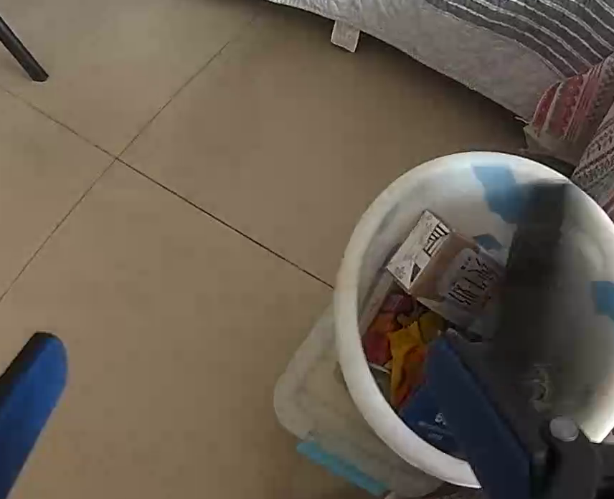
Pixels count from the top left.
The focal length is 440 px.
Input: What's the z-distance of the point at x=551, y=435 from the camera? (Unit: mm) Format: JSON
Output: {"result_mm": 72}
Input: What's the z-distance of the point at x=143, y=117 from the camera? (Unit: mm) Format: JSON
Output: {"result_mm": 625}
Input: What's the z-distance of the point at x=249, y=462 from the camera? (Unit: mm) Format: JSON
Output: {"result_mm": 454}
